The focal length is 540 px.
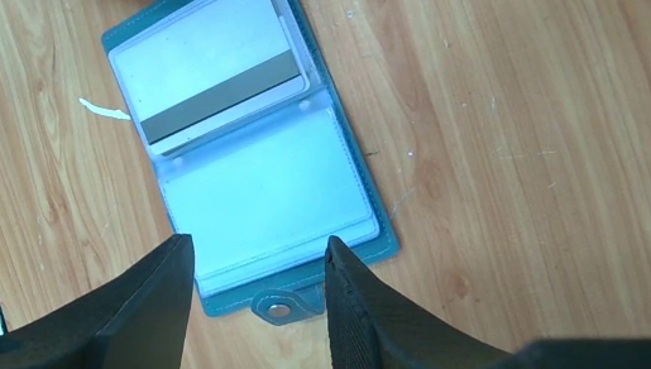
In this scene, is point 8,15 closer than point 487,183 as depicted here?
No

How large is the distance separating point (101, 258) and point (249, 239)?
0.095 m

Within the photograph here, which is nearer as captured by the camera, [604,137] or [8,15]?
[604,137]

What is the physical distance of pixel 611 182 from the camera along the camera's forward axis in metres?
0.232

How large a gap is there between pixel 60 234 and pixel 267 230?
0.426 feet

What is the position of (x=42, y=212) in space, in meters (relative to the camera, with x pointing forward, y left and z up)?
(0.299, 0.163, -0.016)

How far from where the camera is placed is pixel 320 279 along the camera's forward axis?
0.256 meters

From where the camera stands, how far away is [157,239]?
28.3 centimetres

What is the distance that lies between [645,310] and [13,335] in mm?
237

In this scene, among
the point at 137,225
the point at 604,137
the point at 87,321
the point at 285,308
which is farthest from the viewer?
the point at 137,225

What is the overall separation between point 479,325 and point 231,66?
16.2 cm

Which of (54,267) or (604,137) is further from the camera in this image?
(54,267)

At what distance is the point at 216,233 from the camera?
262 millimetres

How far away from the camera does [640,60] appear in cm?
22.5

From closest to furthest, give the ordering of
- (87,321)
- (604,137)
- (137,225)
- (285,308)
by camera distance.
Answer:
(87,321) → (604,137) → (285,308) → (137,225)

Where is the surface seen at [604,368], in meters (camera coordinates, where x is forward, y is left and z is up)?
(0.034, -0.017, -0.011)

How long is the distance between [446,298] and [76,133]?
21.1 cm

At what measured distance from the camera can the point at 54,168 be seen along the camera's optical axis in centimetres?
29.4

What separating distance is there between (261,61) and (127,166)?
0.097 meters

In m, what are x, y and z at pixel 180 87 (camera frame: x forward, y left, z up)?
(0.257, 0.071, 0.047)

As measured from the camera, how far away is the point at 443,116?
24.4cm

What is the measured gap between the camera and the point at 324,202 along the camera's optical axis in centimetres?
24.9

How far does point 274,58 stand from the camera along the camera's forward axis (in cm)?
24.5
